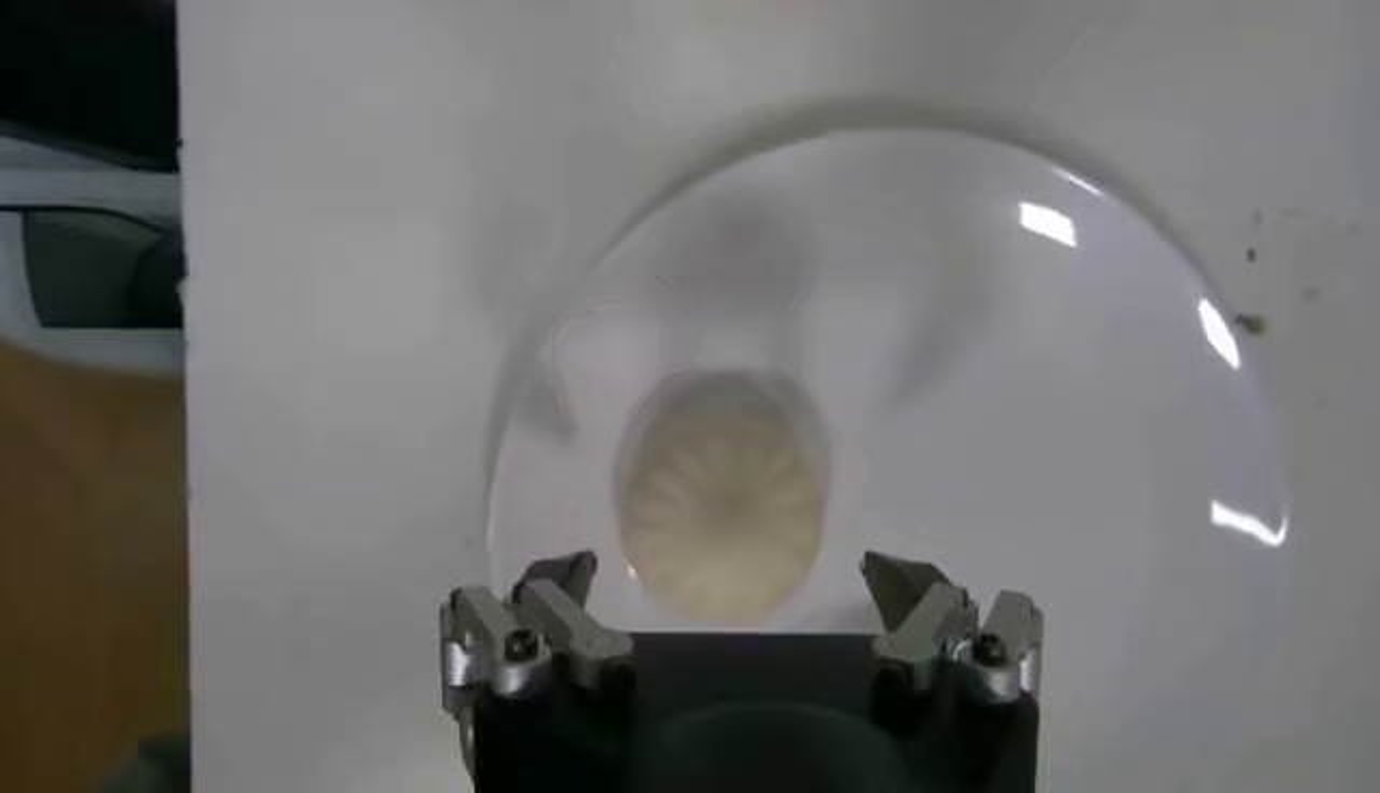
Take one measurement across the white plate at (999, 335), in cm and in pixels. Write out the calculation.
Physical size ≈ 30.4 cm
Edges: (573, 300), (1284, 560)
Apparent size = √((1284 - 573)² + (560 - 300)²) = 757 px
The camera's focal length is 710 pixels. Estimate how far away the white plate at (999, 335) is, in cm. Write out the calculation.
Distance from the camera = focal length × physical size / apparent size = 710 × 30.4 / 757 = 28.5 cm
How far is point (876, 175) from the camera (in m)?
0.262
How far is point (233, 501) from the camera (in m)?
0.277
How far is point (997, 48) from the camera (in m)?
0.286
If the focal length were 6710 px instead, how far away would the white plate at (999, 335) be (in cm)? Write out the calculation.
Distance from the camera = focal length × physical size / apparent size = 6710 × 30.4 / 757 = 269.5 cm
